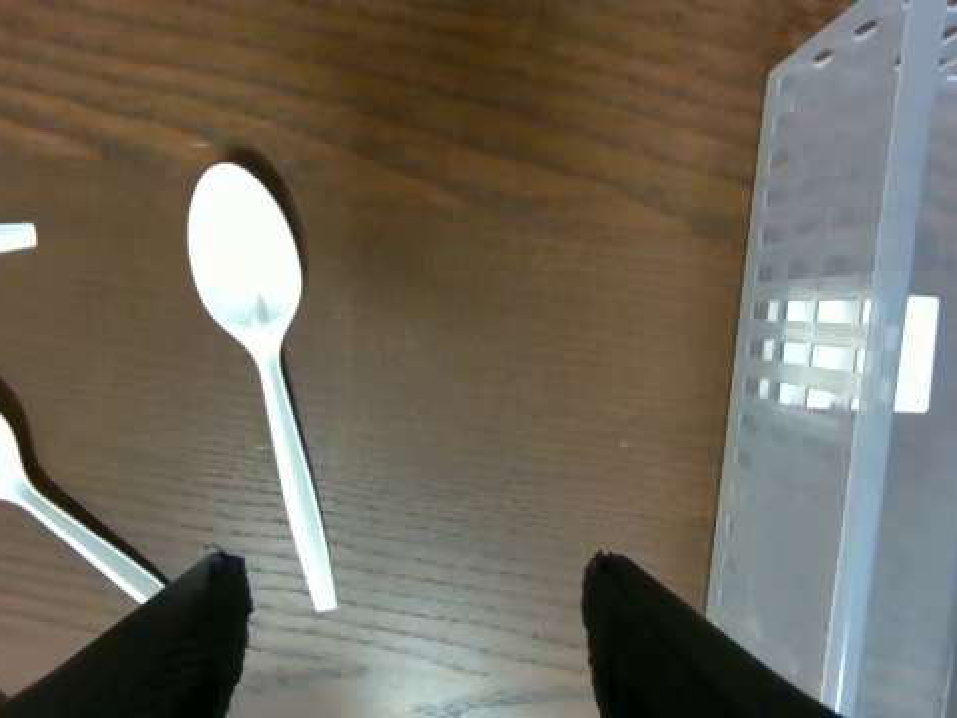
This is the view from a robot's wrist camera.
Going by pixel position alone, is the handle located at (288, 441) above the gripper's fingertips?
yes

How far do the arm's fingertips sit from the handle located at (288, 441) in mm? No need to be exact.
~156 mm

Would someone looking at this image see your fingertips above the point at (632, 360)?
no

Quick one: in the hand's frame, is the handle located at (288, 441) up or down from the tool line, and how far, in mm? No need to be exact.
63 mm down

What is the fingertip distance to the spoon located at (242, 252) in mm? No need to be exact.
~165 mm

